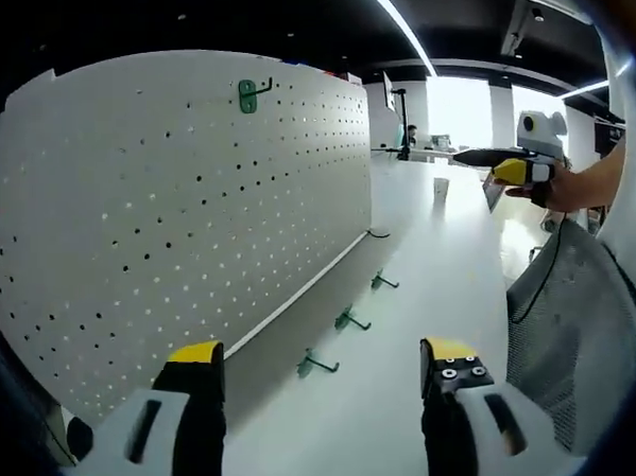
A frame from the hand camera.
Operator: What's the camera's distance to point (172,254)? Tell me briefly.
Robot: Point (172,254) appears at a camera distance of 0.189 m.
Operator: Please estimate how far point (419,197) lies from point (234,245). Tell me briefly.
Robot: The direct distance between point (419,197) and point (234,245) works out to 0.783 m.
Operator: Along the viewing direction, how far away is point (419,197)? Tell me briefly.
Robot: In camera coordinates, point (419,197) has a depth of 0.825 m.
